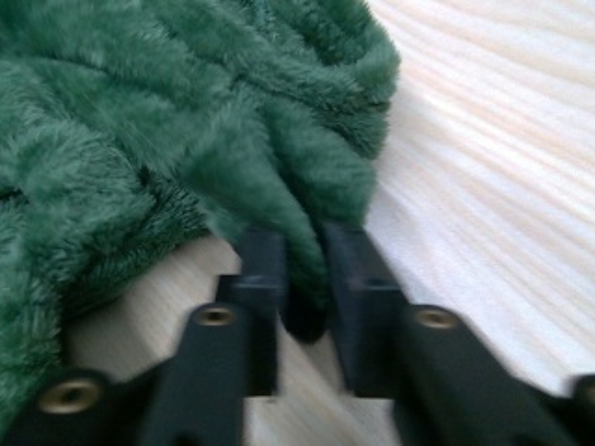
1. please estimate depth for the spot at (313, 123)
Around 9.7 centimeters.
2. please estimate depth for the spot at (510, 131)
Around 14.8 centimeters.
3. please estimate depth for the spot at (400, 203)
Around 13.6 centimeters.
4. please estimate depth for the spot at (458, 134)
Around 14.7 centimeters.
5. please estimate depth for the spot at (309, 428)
Around 10.8 centimeters.
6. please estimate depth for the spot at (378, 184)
Around 13.9 centimeters.
